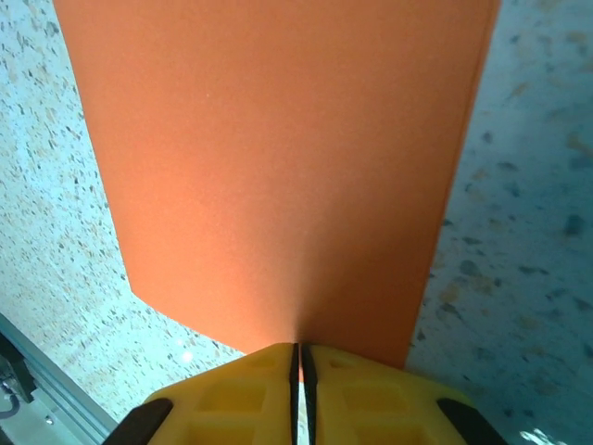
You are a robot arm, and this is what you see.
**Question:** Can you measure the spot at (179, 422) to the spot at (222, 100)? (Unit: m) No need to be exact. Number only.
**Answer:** 0.06

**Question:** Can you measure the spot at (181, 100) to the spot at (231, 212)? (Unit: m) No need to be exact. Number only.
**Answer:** 0.03

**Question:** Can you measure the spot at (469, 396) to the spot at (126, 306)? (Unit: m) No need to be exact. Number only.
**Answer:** 0.13

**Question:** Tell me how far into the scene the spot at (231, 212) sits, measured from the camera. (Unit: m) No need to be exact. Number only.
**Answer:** 0.09

